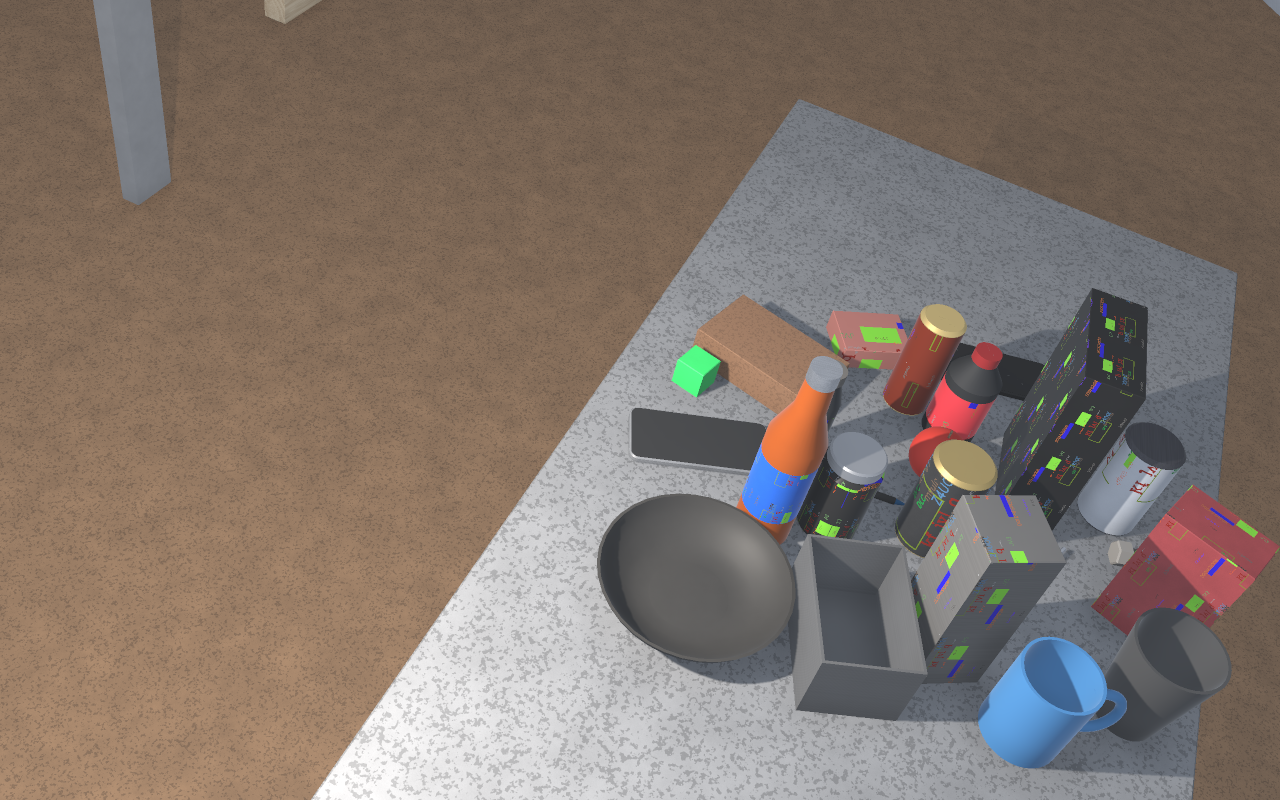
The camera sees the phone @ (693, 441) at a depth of 4ft.
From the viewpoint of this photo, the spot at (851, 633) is 4ft away.
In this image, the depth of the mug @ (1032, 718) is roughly 3ft.
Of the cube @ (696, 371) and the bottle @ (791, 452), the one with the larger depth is the cube.
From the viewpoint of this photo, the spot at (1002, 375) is 5ft away.
